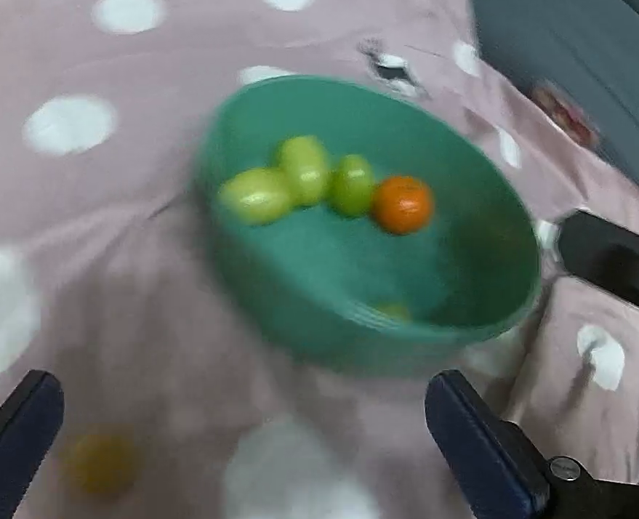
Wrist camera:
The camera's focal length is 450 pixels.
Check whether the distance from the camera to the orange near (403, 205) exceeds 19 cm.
Yep
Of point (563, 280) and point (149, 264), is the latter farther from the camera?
Nope
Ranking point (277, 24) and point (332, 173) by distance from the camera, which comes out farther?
Point (277, 24)
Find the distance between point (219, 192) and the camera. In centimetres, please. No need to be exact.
19 cm
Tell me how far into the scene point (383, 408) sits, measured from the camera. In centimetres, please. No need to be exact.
23 cm
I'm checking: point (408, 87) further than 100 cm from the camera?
Nope
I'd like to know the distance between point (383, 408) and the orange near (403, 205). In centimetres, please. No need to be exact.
14 cm
